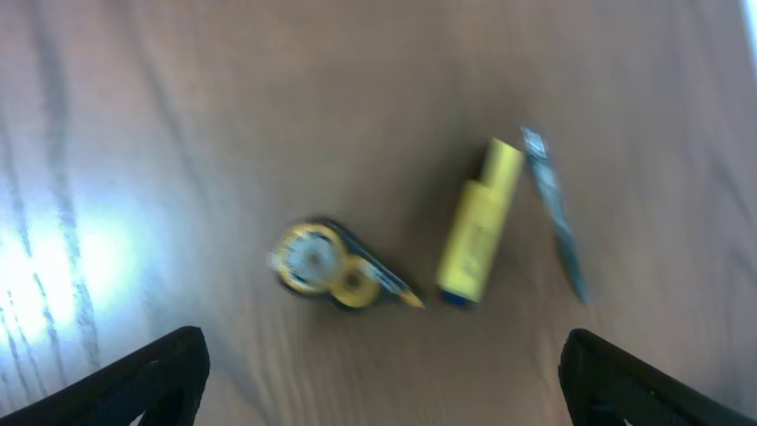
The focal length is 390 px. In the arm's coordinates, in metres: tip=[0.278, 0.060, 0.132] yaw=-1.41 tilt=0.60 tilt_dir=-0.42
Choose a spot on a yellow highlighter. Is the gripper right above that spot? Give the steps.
Yellow highlighter: pixel (487, 193)
Spot straight below the gripper: (296, 278)
Gap right in the image ≈ 0.126 m
Gap up in the image ≈ 0.053 m
Image right, in the arm's axes = (cos(yaw), sin(yaw)) = (cos(-1.41), sin(-1.41)) = (0.160, -0.987)
Image up, in the arm's axes = (-sin(yaw), cos(yaw)) = (0.987, 0.160)
Move = gap right · image right + gap up · image up = 0.126 · (0.160, -0.987) + 0.053 · (0.987, 0.160) = (0.072, -0.116) m
New position = tip + move = (0.278, 0.060) + (0.072, -0.116) = (0.350, -0.056) m
Length of the move = √(0.072² + (-0.116)²) = 0.137 m
Lined up (within 0.02 m)? 0.137 ≥ 0.02, so no
